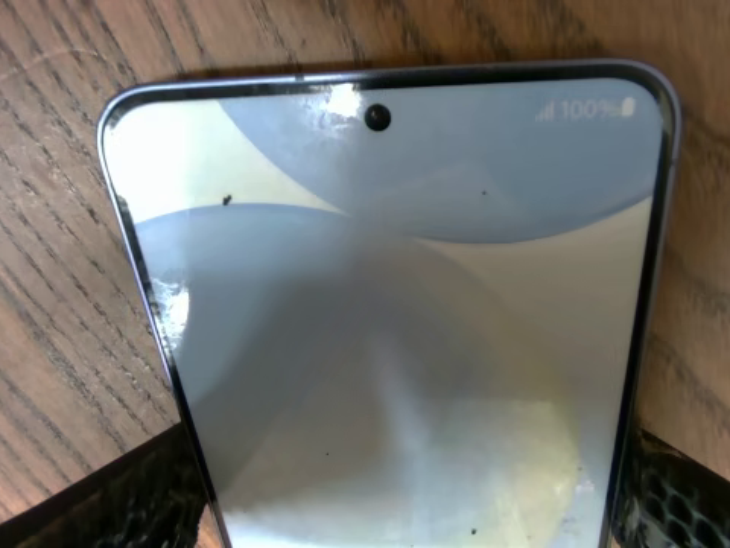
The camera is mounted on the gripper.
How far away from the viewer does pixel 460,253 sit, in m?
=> 0.067
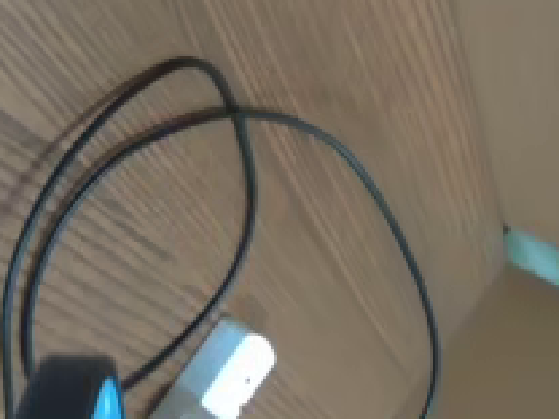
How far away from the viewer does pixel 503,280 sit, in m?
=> 0.962
